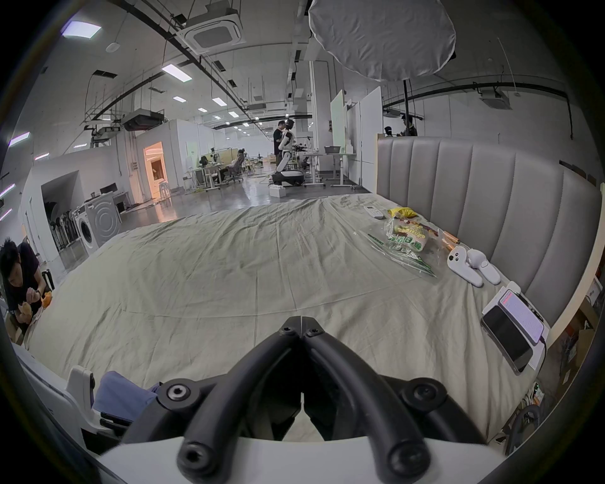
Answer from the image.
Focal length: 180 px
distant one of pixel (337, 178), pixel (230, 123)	Pixel (230, 123).
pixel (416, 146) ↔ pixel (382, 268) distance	0.59 meters.
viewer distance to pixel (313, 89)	4.44 meters.
